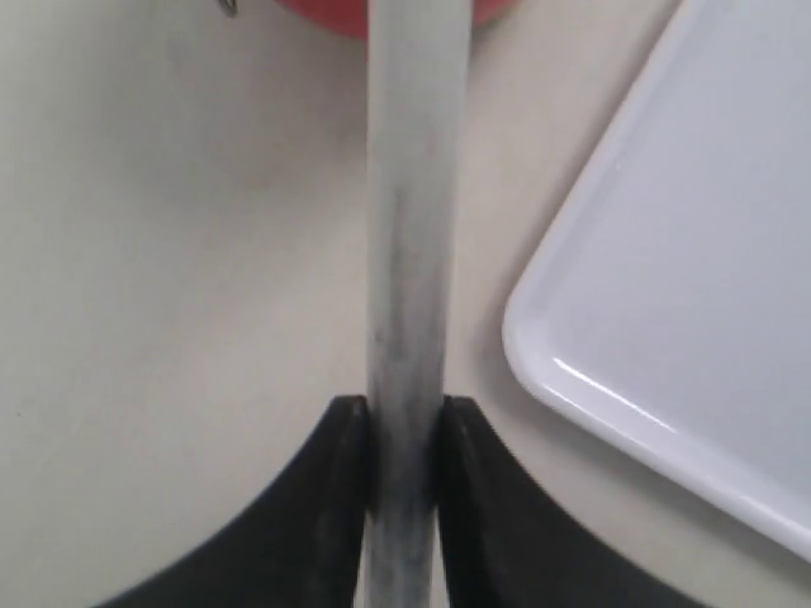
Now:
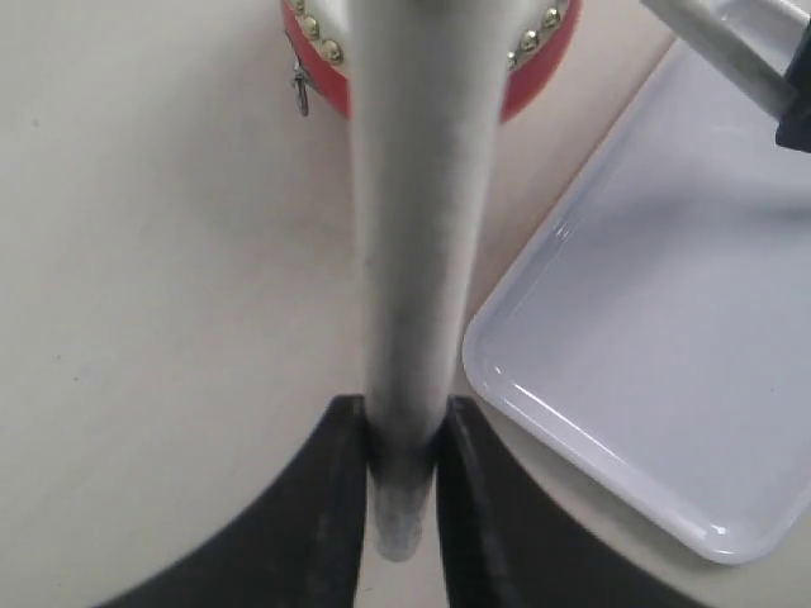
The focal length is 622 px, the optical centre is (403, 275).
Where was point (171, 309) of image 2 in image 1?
[116, 313]
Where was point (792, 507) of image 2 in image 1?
out of view
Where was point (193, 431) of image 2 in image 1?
[164, 466]
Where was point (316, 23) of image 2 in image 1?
out of view
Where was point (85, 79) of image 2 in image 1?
out of view
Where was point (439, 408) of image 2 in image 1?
moved
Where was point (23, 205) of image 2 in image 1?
out of view
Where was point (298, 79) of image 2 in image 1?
out of view
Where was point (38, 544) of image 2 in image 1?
out of view
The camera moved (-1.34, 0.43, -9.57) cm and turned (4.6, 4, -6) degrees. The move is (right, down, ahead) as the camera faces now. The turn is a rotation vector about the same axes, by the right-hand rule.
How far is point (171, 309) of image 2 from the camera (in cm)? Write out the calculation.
Same point in image 1: (116, 313)
Lens distortion: small
With the camera's turn undone = (116, 313) rotated by (-4.6, -4, 6) degrees = (54, 332)
Parallax in x = 54 - 171 = -117 px
Pixels from centre = 54 - 403 = -349 px
Depth = (focal length * move right - pixels from centre * move ahead) / parallax = (622 * (-1.34) - (-349) * (-9.57)) / (-117) = (-833.48 - 3339.93) / (-117) = -4173.41 / (-117) = 35.7 cm
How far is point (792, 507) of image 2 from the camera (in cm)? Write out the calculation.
Same point in image 1: out of view, so can't triangulate
Depth ≈ 33.3 cm
